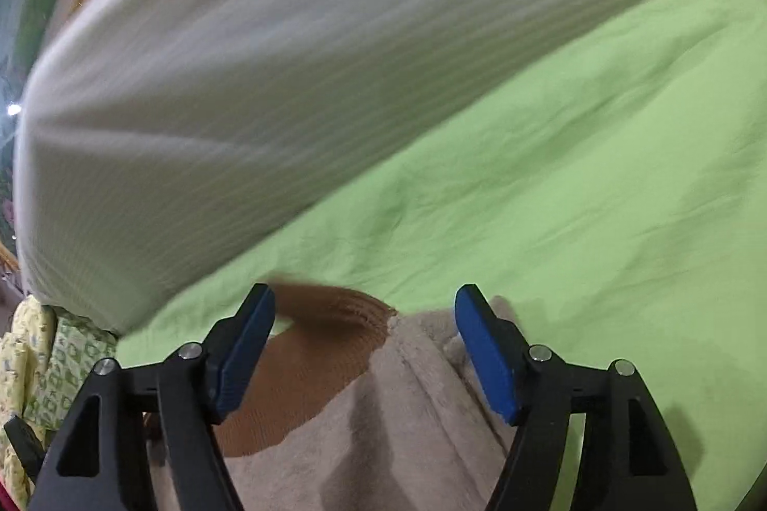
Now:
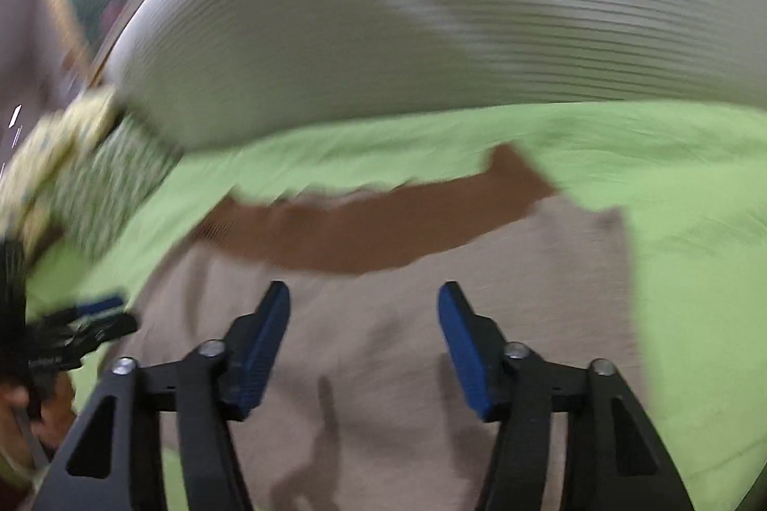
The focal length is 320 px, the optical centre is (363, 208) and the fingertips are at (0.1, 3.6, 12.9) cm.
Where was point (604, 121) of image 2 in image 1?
[451, 155]
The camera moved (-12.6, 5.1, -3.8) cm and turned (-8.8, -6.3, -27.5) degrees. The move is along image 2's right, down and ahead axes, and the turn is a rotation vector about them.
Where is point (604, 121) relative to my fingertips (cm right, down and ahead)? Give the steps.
In image 1: (451, 155)
Lens distortion: too large to triangulate
Depth ≈ 22.4 cm
Right of the camera ≈ 22.2 cm
Down from the camera ≈ -8.0 cm
From the fingertips = (right, down, depth) − fingertips = (22.2, -8.0, 22.4) − (0.1, 3.6, 12.9) = (22.1, -11.6, 9.5) cm
If I closed now, would that point be between the fingertips? no
